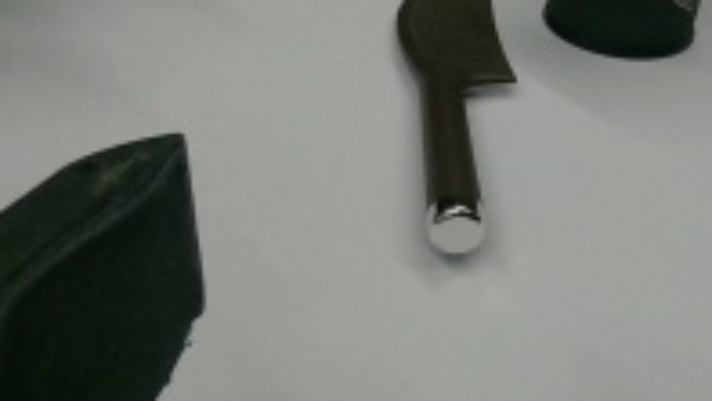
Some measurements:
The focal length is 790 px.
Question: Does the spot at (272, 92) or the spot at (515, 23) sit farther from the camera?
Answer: The spot at (515, 23)

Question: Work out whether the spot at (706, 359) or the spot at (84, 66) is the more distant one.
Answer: The spot at (84, 66)

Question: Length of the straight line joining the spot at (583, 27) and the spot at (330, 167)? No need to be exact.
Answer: ~6 inches

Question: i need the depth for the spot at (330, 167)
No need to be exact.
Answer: ~12 inches

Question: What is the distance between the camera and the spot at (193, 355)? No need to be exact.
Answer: ~9 inches

